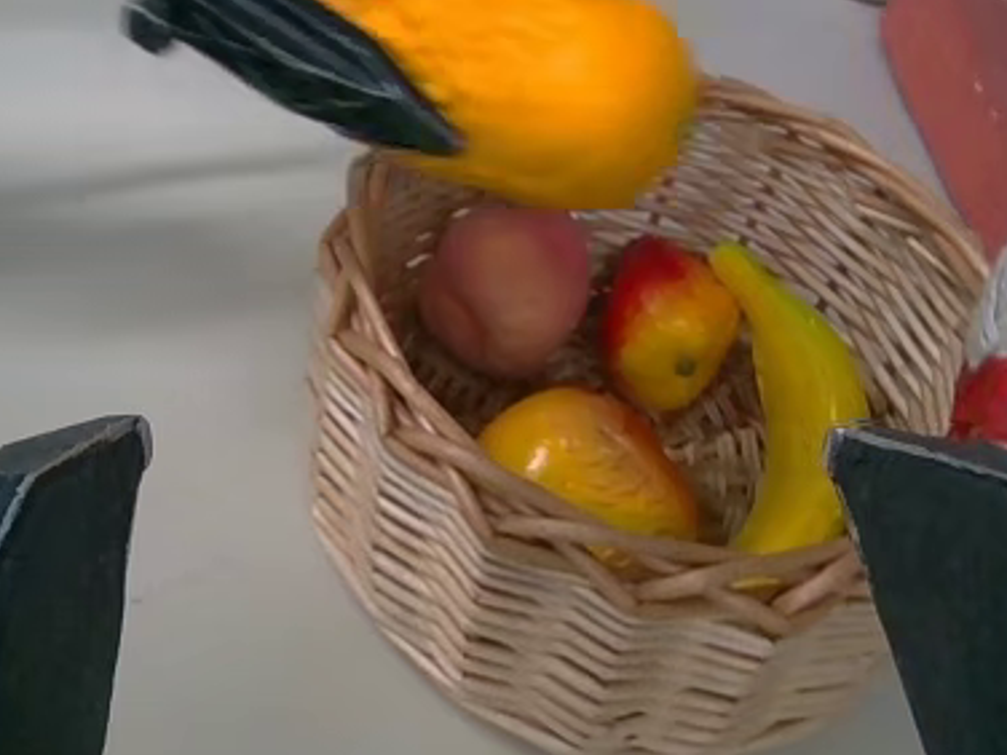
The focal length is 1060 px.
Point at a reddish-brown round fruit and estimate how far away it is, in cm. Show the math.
Pixel: (507, 287)
Endpoints: (439, 235), (574, 331)
Size in pixels = sqrt((574 - 439)^2 + (331 - 235)^2) = 166 px
Actual size: about 5.4 cm
Distance from the camera = focal length * actual size / size in pixels = 1060 * 5.4 / 166 = 34.5 cm
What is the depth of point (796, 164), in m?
0.344
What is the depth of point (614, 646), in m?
0.229
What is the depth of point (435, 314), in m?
0.332
